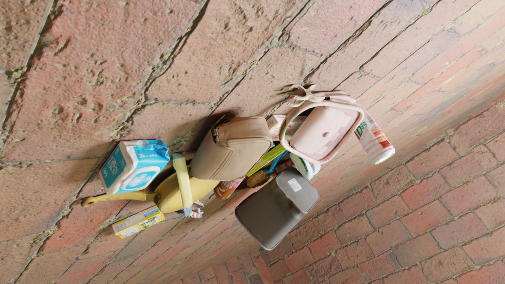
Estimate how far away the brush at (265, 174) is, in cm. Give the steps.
Opposite edges: (247, 185), (287, 151)
Physical size across the line of sight: about 17.6 cm
Size in pixels = sqrt((287 - 247)^2 + (185 - 151)^2) = 52 px
Focal length: about 360 px
Depth = focal length * physical size / size in pixels = 360 * 17.6 / 52 = 121.8 cm
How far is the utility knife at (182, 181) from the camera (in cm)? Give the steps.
Opposite edges: (176, 152), (191, 215)
Physical size across the line of sight: about 14.9 cm
Size in pixels = sqrt((191 - 176)^2 + (215 - 152)^2) = 65 px
Depth = focal length * physical size / size in pixels = 360 * 14.9 / 65 = 82.5 cm
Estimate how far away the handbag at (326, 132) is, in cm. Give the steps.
Opposite edges: (342, 91), (292, 153)
Physical size across the line of sight: about 20.0 cm
Size in pixels = sqrt((342 - 292)^2 + (153 - 91)^2) = 80 px
Depth = focal length * physical size / size in pixels = 360 * 20.0 / 80 = 90.0 cm
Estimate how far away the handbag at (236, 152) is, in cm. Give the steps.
Opposite edges: (259, 116), (203, 179)
Physical size across the line of sight: about 18.9 cm
Size in pixels = sqrt((259 - 203)^2 + (179 - 116)^2) = 84 px
Depth = focal length * physical size / size in pixels = 360 * 18.9 / 84 = 81.0 cm
